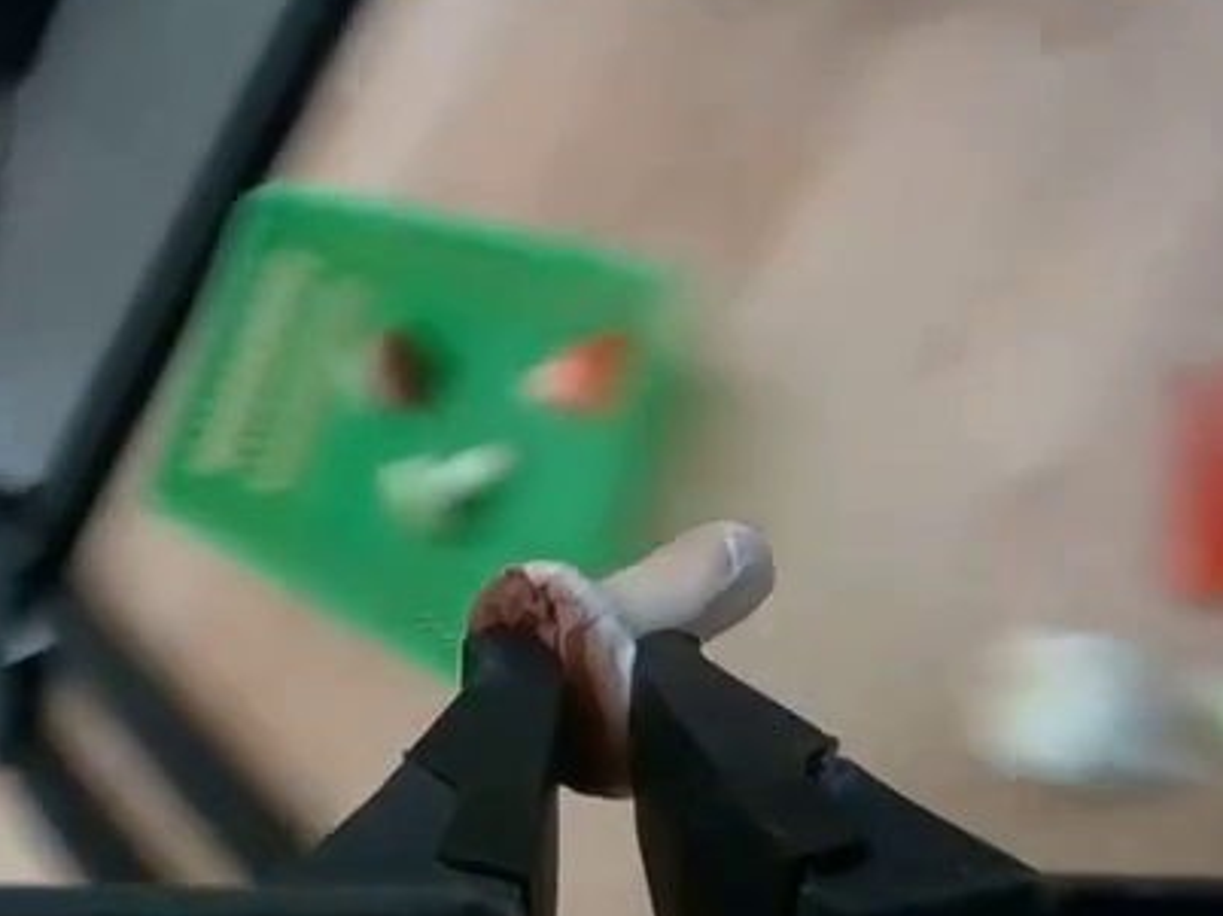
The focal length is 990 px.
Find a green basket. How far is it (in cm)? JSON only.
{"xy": [390, 415], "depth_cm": 34.2}
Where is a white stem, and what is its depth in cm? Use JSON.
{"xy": [701, 576], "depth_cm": 11.4}
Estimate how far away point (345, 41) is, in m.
0.39
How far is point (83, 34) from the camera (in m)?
1.98
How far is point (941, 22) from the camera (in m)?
0.27
